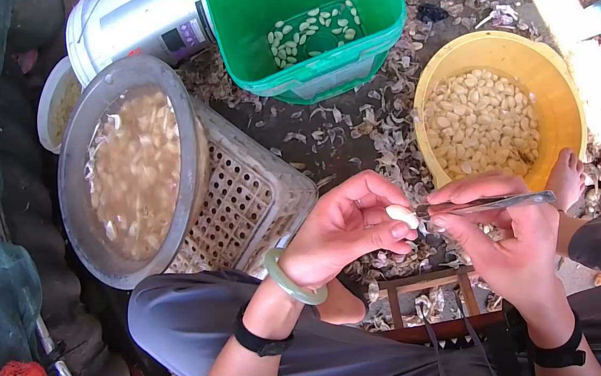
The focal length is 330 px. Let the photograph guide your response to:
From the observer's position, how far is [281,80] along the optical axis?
47.7cm

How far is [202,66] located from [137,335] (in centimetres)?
73.4

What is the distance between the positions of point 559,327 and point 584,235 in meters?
0.227

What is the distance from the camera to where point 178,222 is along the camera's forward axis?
16.54 inches

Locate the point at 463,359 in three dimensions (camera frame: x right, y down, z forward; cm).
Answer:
(21.8, 24.4, 37.2)

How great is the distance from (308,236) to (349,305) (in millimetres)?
452

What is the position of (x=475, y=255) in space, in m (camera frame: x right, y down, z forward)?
(0.123, 0.048, 0.205)

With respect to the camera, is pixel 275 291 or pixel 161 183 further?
pixel 161 183

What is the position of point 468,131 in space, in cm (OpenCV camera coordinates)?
(37.5, -13.8, 66.7)

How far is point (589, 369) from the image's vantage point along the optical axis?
0.199m

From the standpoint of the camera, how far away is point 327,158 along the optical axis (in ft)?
2.593

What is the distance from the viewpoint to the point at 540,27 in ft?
2.158

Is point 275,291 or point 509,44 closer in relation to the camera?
point 275,291

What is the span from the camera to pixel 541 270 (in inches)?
7.15

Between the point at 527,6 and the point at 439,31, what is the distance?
30.3cm

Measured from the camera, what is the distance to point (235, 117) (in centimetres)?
86.1

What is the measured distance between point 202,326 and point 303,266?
180mm

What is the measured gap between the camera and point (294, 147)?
2.669 ft

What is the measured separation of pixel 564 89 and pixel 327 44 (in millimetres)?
571

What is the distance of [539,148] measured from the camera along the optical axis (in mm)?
617
